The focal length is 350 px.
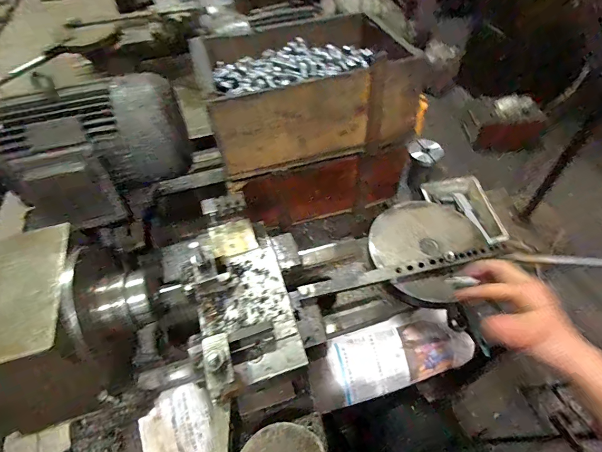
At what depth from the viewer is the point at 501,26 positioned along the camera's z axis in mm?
2051

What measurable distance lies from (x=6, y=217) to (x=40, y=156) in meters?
0.190

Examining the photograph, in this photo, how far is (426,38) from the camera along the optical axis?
2.427 meters

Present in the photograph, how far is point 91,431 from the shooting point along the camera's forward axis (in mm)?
543

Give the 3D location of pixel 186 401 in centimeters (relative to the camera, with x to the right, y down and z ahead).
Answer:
(-17.7, 27.2, 54.1)

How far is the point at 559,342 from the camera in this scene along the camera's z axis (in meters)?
0.341

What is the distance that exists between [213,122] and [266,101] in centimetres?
8.8

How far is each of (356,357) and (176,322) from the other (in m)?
0.290

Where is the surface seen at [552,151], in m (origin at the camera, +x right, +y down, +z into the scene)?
(1.241, -0.367, 1.705)

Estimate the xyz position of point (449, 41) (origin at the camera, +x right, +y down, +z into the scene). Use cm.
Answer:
(103.9, -128.2, 246.2)

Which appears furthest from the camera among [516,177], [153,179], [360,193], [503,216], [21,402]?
[516,177]

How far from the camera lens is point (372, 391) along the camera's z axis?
1.849 ft

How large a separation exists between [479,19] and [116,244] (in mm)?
2500

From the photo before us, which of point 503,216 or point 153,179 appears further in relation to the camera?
point 503,216

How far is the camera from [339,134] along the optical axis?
610 mm

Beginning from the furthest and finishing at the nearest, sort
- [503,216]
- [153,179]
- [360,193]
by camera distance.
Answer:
[503,216] → [360,193] → [153,179]

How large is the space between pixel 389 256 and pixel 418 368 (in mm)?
197

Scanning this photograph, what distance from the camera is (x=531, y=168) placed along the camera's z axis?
5.965ft

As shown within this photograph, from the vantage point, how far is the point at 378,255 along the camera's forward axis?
548mm

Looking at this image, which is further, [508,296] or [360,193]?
[360,193]

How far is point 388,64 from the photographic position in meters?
0.533

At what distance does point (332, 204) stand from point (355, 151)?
0.499 feet
